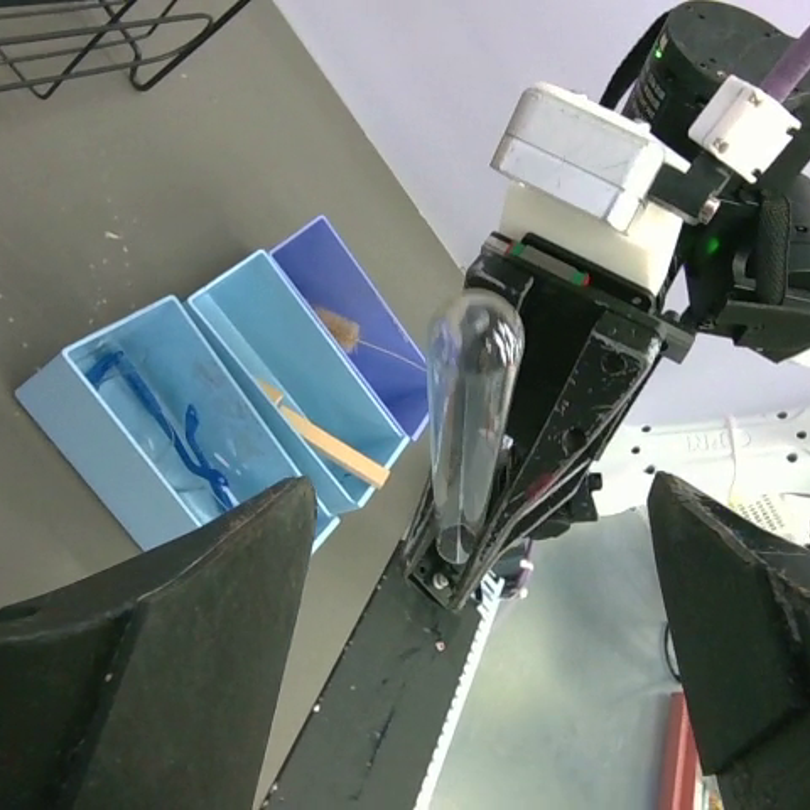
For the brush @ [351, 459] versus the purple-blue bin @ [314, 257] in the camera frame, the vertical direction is down.
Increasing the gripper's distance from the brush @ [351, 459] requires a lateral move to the right.
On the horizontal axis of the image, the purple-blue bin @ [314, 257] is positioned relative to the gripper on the left.
